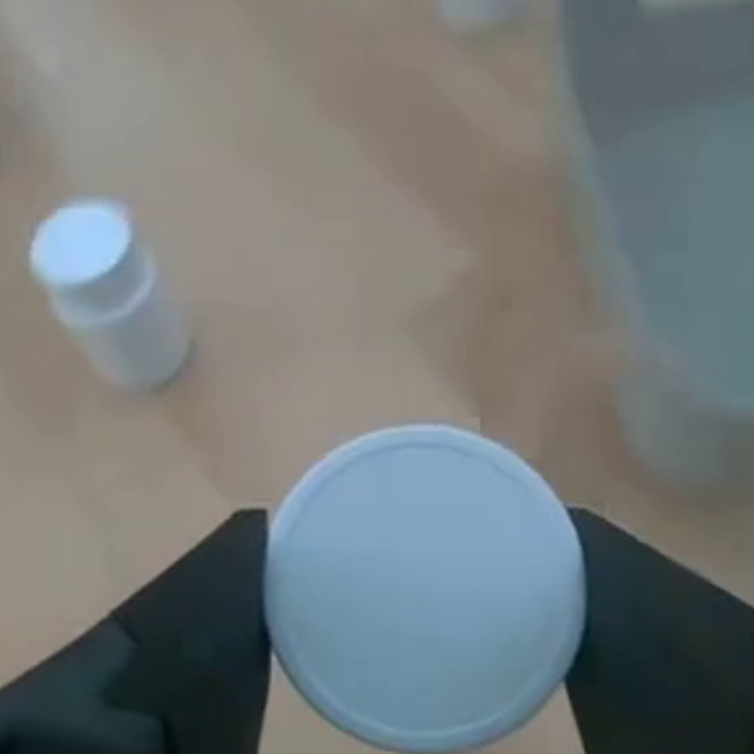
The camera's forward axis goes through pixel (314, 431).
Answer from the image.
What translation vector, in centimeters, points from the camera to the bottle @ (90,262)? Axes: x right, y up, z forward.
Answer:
-7.4, 5.5, 28.4
